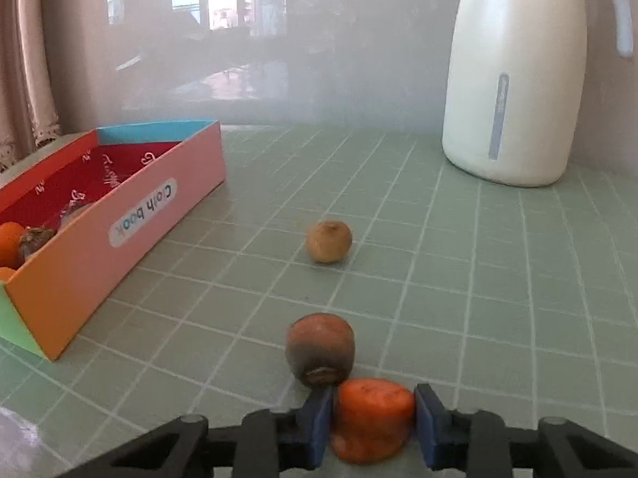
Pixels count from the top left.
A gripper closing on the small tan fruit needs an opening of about three centimetres.
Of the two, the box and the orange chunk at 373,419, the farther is the box.
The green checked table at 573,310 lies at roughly twenty-two centimetres from the camera.
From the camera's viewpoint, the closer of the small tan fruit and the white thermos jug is the small tan fruit.
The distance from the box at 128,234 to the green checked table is twenty-eight centimetres.
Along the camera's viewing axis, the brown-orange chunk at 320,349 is sixteen centimetres out.
